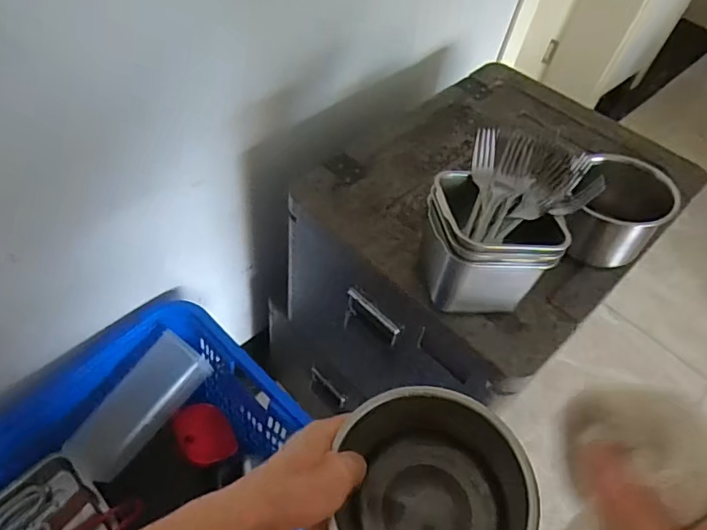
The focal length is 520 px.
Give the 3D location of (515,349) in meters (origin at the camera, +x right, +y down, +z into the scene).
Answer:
(0.197, 0.103, 0.655)

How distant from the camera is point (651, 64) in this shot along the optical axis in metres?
2.27

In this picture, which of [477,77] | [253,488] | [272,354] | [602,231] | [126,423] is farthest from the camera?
[272,354]

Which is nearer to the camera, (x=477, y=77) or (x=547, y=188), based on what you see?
(x=547, y=188)

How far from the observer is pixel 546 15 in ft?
6.63

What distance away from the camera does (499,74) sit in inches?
40.36

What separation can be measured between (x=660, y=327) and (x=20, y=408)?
1.75 metres

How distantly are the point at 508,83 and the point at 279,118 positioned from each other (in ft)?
1.45

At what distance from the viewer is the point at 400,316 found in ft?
2.41

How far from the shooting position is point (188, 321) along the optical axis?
93.3cm

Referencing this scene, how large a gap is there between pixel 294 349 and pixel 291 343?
0.02 m

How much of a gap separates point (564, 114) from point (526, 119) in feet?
0.23

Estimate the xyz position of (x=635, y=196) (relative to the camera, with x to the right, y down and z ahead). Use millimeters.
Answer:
(361, -88, 702)

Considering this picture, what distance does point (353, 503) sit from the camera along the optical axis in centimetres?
43.6

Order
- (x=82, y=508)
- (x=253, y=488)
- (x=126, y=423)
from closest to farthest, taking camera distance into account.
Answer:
1. (x=253, y=488)
2. (x=82, y=508)
3. (x=126, y=423)

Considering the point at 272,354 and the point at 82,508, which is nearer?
the point at 82,508

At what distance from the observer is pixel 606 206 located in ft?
2.39

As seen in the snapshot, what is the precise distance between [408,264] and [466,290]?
104 mm

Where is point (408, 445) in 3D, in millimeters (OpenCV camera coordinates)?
(47, 157, 456)

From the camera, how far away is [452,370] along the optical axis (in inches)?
27.56

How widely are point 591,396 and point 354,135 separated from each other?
2.150 ft

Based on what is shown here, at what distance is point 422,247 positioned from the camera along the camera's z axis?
2.310 feet
